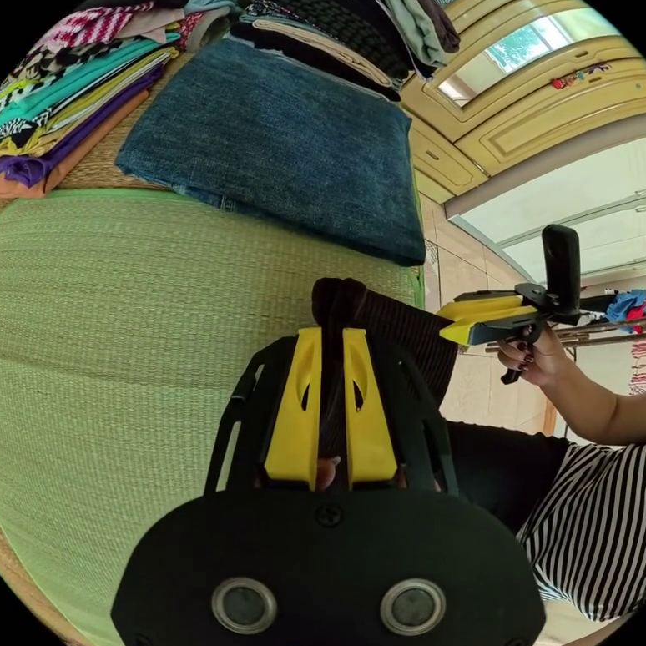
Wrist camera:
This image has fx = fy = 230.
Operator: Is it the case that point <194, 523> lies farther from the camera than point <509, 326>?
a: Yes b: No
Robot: b
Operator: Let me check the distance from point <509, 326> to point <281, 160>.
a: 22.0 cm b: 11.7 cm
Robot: a
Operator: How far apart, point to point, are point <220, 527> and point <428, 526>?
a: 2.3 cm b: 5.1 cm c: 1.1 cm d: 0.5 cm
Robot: b
